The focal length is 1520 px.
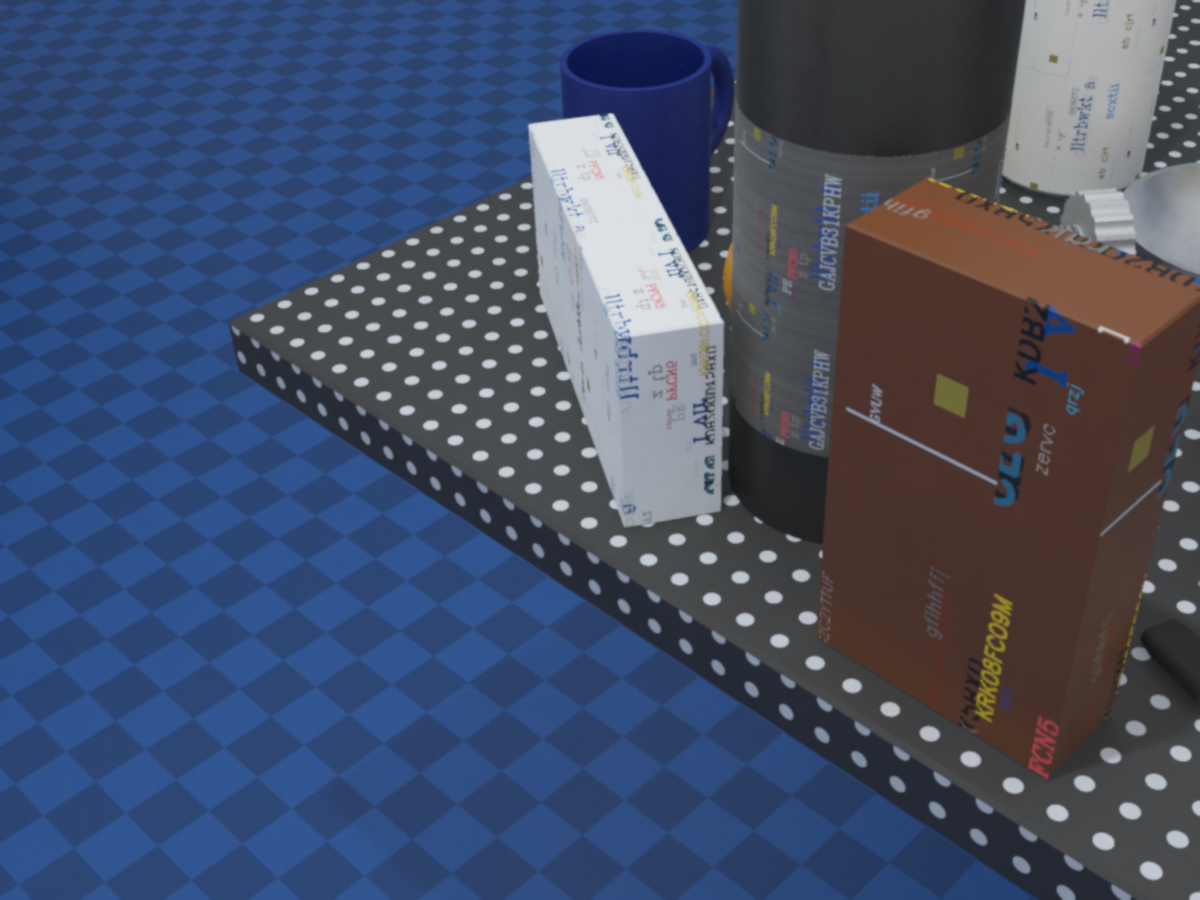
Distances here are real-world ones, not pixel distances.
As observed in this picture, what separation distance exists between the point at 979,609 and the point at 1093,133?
1.175ft

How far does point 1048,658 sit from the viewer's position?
0.438 meters

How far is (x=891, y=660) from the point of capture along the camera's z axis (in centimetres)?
49.1

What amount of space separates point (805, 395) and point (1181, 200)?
0.980 feet

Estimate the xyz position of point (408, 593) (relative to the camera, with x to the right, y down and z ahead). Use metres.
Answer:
(-0.190, 0.142, 1.507)

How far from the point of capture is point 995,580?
439 millimetres

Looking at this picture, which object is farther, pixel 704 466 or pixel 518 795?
pixel 518 795

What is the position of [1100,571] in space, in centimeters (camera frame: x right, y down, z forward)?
(13.7, 3.3, 41.5)

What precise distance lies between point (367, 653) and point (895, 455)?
1061 mm

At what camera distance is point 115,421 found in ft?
5.764

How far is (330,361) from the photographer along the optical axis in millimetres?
659

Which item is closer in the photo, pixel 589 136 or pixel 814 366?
pixel 814 366

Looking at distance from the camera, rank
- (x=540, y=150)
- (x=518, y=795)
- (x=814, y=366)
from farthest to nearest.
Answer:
(x=518, y=795)
(x=540, y=150)
(x=814, y=366)

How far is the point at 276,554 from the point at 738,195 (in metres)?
1.139

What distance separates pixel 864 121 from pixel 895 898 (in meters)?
0.893

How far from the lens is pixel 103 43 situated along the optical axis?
2.656 metres

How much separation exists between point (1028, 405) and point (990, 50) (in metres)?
0.115

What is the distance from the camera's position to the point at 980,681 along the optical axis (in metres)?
0.464

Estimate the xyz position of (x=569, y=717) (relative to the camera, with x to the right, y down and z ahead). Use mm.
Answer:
(-27, 241, 1369)

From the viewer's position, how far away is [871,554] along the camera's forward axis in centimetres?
47.4

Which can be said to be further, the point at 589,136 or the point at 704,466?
the point at 589,136

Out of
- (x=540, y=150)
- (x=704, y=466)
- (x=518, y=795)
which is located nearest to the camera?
(x=704, y=466)

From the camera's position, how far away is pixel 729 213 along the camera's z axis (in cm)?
75.0
